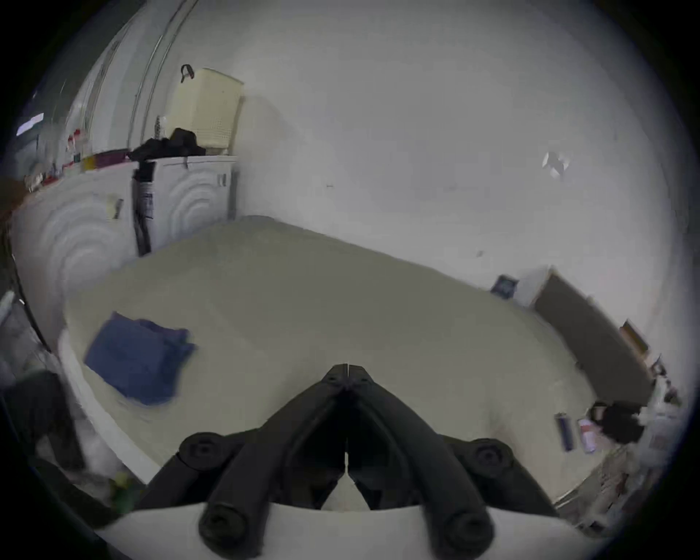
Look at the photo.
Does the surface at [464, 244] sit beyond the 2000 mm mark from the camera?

no

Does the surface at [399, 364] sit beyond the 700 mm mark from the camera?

no

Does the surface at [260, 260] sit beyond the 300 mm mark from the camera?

yes

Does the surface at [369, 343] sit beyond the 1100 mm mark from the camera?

no

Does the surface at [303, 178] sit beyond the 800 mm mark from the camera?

yes

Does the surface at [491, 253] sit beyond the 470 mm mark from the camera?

yes

